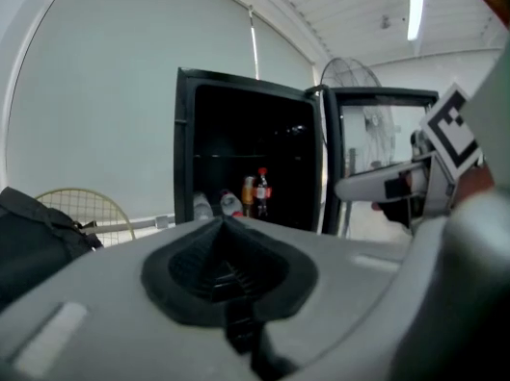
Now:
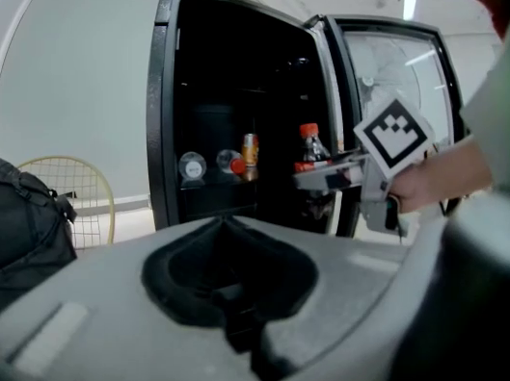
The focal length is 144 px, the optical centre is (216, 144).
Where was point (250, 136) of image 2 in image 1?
[250, 178]
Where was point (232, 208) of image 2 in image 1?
hidden
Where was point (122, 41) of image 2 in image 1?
[134, 73]
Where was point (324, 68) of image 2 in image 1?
[317, 139]
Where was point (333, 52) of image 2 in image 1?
[327, 126]
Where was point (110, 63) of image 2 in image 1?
[122, 96]
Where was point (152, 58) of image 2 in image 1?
[176, 159]
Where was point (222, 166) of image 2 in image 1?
[224, 210]
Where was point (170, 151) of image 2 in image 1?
hidden
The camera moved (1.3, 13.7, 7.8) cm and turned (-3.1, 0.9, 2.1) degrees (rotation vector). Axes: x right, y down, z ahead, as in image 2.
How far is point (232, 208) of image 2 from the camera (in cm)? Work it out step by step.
Match in image 1: hidden, so can't triangulate
Depth by eye ≈ 49.2 cm
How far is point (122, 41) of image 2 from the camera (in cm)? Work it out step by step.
Match in image 1: (134, 73)
Lens distortion: too large to triangulate
Depth by eye ≈ 63.0 cm
